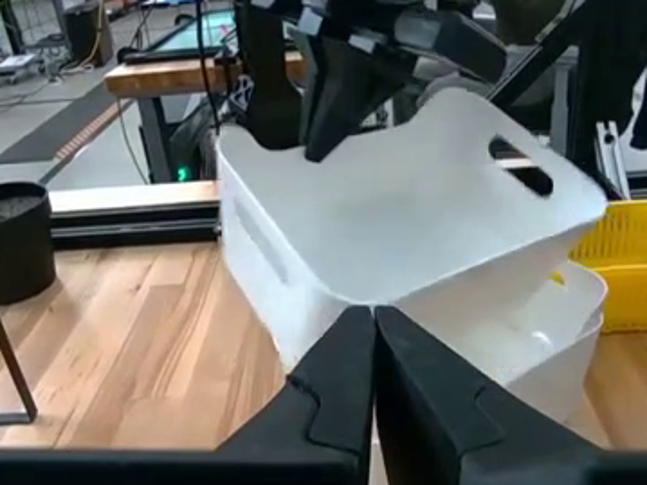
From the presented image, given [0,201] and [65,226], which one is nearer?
[0,201]

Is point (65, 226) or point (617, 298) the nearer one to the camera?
point (617, 298)

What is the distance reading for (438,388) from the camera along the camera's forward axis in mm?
72

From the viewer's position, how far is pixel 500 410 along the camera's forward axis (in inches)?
2.61

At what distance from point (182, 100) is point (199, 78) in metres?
0.26

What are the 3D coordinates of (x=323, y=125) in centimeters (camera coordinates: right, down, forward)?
(0.0, -6.4, 31.6)

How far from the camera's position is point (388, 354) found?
85 mm

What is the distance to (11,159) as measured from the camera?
3323mm

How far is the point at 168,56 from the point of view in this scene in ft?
5.70

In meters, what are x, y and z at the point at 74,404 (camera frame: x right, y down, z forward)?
(-0.204, 0.133, 0.479)

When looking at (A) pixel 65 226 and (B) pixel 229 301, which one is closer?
(B) pixel 229 301

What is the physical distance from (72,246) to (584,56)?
0.62 m

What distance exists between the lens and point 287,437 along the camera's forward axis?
6.1 centimetres

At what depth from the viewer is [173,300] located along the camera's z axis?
59.9 cm

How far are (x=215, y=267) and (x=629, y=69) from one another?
48.5 centimetres

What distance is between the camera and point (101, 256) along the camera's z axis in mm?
696

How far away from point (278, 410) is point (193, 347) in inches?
19.02

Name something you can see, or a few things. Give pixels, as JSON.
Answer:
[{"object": "top white basket", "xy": [375, 201]}]
